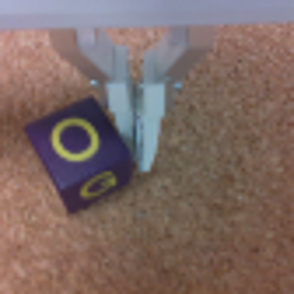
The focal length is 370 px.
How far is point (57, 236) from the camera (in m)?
0.174
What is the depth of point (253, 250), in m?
0.175
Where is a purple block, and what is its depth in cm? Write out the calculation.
Position in the image: (85, 155)
Edges: (47, 171), (118, 132)
Size in the image = sqrt((118 - 47)**2 + (171 - 132)**2) = 81 px
True size ~ 3.2 cm
Depth = focal length * true size / size in the image = 370 * 3.2 / 81 = 14.6 cm
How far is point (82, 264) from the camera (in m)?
0.169
